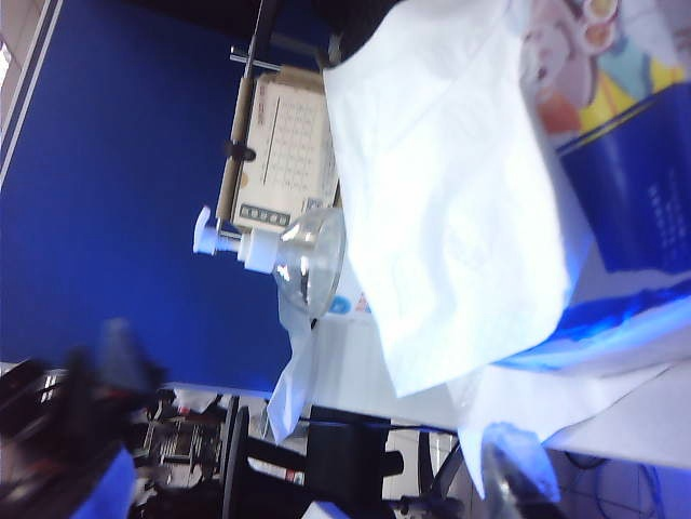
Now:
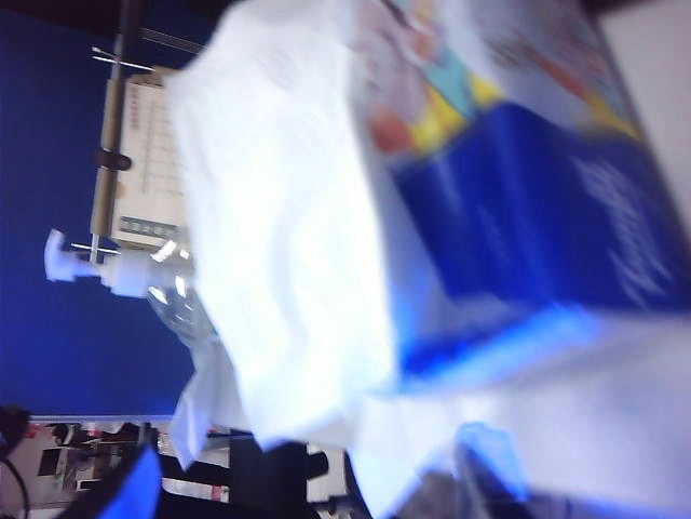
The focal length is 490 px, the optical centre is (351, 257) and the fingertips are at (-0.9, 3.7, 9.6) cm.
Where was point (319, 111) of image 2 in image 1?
[485, 98]
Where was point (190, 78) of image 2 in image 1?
[347, 70]
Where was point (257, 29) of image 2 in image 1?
[420, 26]
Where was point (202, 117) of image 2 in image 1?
[358, 106]
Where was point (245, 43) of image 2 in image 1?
[407, 39]
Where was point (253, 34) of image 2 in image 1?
[415, 30]
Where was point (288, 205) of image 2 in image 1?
[445, 183]
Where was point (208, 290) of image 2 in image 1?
[354, 255]
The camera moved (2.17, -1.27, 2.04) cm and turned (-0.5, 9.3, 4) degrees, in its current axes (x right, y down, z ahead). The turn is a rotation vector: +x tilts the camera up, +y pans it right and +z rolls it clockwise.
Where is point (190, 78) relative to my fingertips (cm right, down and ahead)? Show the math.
Same point in image 1: (347, 70)
Lens distortion: small
Without the rotation = (347, 70) rotated by (0.5, -9.3, -4) degrees = (253, 65)
Disparity in x = 253 - 190 = 63 px
Pixels from centre = 253 - 351 = -98 px
Depth = (focal length × move right - pixels from centre × move ahead) / disparity = (490 × 2.17 - (-98) × 2.04) / 63 = (1063.3 - (-199.92)) / 63 = 1263.22 / 63 = 20.1 cm
Right of the camera = (x - centre x) × depth / focal length = (190 - 351) × 20.1 / 490 = -6.6 cm
Down from the camera = (y - centre y) × depth / focal length = (78 - 257) × 20.1 / 490 = -7.3 cm
From the fingertips = (right, down, depth) - fingertips = (-6.6, -7.3, 20.1) - (-0.9, 3.7, 9.6) = (-5.7, -11.0, 10.5) cm
Would the fingertips close on that exact spot? no
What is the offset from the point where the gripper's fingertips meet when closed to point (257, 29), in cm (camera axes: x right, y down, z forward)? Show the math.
Same point in image 1: (420, 26)
Lens distortion: small
Without the rotation = (420, 26) rotated by (0.5, -9.3, -4) degrees = (324, 21)
Disparity in x = 324 - 257 = 67 px
Pixels from centre = 324 - 351 = -27 px
Depth = (focal length × move right - pixels from centre × move ahead) / disparity = (490 × 2.17 - (-27) × 2.04) / 67 = (1063.3 - (-55.08)) / 67 = 1118.38 / 67 = 16.7 cm
Right of the camera = (x - centre x) × depth / focal length = (257 - 351) × 16.7 / 490 = -3.2 cm
Down from the camera = (y - centre y) × depth / focal length = (29 - 257) × 16.7 / 490 = -7.8 cm
From the fingertips = (right, down, depth) - fingertips = (-3.2, -7.8, 16.7) - (-0.9, 3.7, 9.6) = (-2.3, -11.5, 7.1) cm
Would the fingertips close on that exact spot? no
